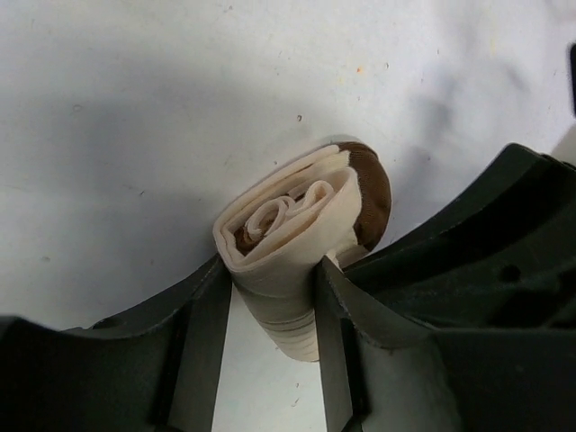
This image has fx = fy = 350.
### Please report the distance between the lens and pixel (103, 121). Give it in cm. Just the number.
11.0

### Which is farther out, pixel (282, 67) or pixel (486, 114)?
pixel (486, 114)

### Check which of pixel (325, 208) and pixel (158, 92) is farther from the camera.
pixel (325, 208)

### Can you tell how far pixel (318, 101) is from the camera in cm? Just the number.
16.3

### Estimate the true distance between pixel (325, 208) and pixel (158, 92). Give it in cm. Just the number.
7.5

